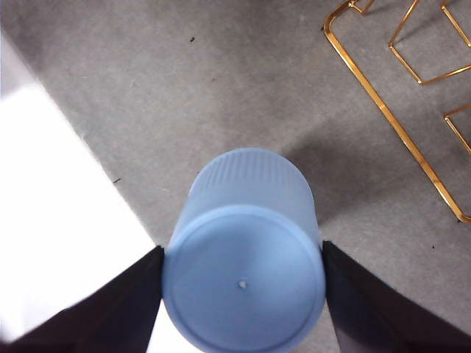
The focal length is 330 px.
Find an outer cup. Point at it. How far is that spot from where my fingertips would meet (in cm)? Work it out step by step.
Where the fingertips would meet: at (244, 255), depth ≈ 12.3 cm
Outer cup: at (244, 281), depth ≈ 11.4 cm
Ahead = object depth − fingertip depth = 11.4 − 12.3 = -0.9 cm
Right of the fingertips ≈ 0.0 cm
Down from the fingertips ≈ 0.7 cm
Straight-line distance = √(ahead² + right² + down²) = √((-0.9)² + 0.0² + 0.7²) = 1.1 cm
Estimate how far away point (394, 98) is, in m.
0.302
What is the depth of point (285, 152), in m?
0.318
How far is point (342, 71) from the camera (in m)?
0.306
